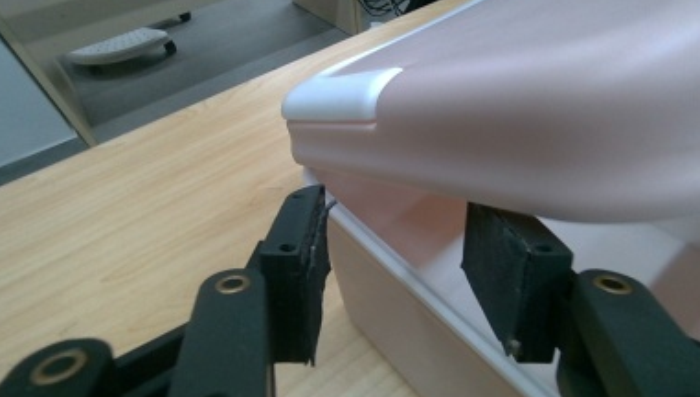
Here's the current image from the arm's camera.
[request] The spot at pixel <105, 283> closer than 10 cm to the lens? Answer in JSON.
[reply] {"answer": false}
[request] Which of the box wall at <406, 333> and the lid at <563, 113> is the camera farther from? Answer in JSON.
[reply] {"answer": "box wall"}
[request] How far away from the viewer does the spot at pixel <74, 317> sit, in centimeters? Round it. Answer in JSON.
[reply] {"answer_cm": 29}
